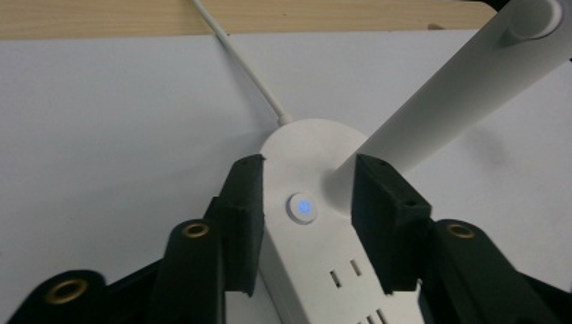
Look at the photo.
[INFO] less depth (the small round button at (x=301, y=207) vs the spot at pixel (x=136, y=40)): The small round button at (x=301, y=207).
[INFO] range to the spot at pixel (x=496, y=157): 29.5 centimetres.
[INFO] the spot at pixel (x=555, y=157) distance to camera: 33.6 centimetres.
[INFO] distance from camera to the spot at pixel (x=321, y=198): 16.0 centimetres.
[INFO] greater camera distance (the spot at pixel (x=68, y=180), the spot at pixel (x=397, y=115)): The spot at pixel (x=68, y=180).
